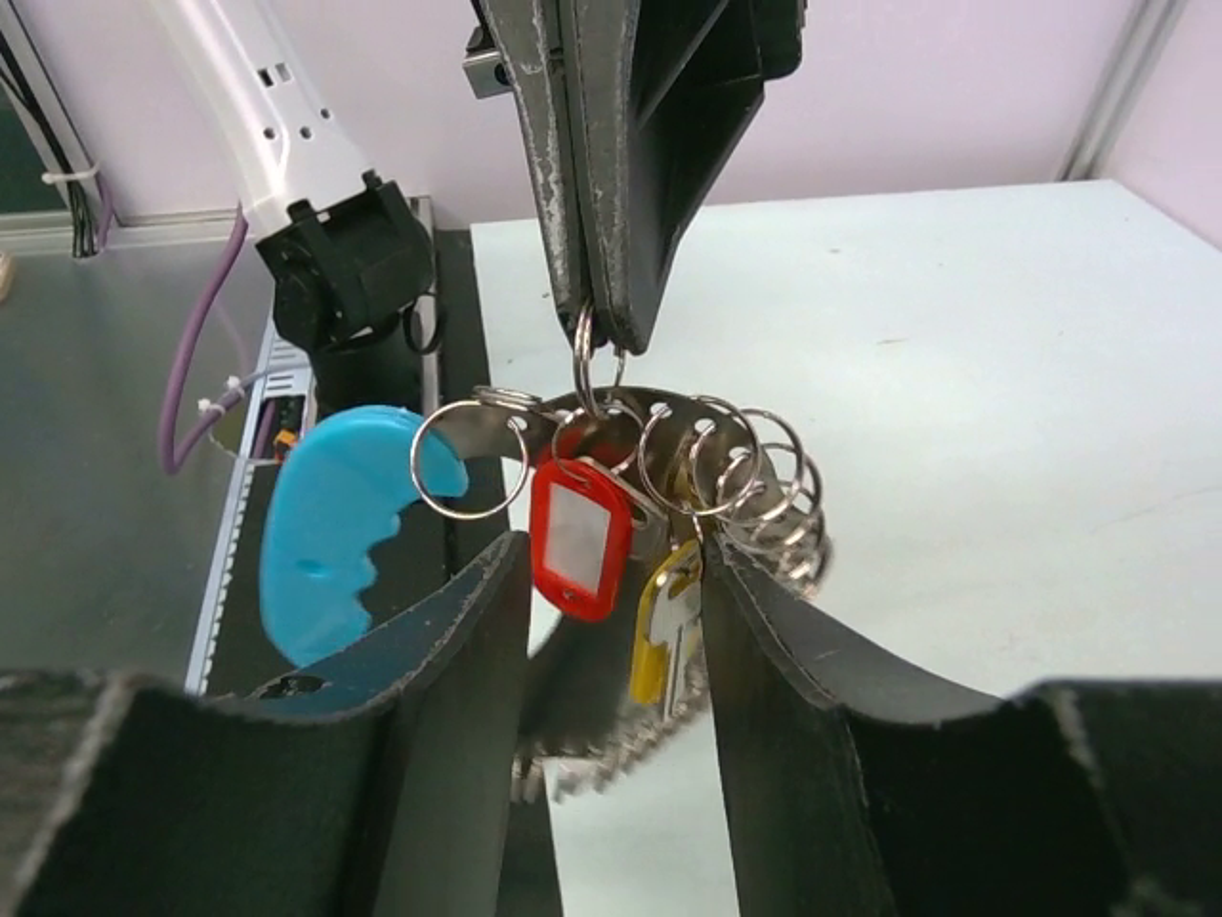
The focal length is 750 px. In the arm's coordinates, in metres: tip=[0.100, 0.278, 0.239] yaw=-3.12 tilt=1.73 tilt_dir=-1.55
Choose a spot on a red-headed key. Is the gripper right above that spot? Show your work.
Red-headed key: at (579, 507)
Where the gripper would land: (613, 547)
Offset right in the picture ≈ -0.007 m
Offset up in the picture ≈ 0.003 m
Picture right, in the arm's axes = (cos(yaw), sin(yaw)) = (cos(-3.12), sin(-3.12)) = (-1.000, -0.022)
Picture up, in the arm's axes = (-sin(yaw), cos(yaw)) = (0.022, -1.000)
Move = offset right * picture right + offset up * picture up = -0.007 * (-1.000, -0.022) + 0.003 * (0.022, -1.000) = (0.007, -0.003) m
Goal = tip + move = (0.100, 0.278) + (0.007, -0.003) = (0.107, 0.275) m
Length of the move = sqrt(0.007^2 + (-0.003)^2) = 0.008 m
Lined up (within 0.02 m)? 0.008 < 0.02, so yes
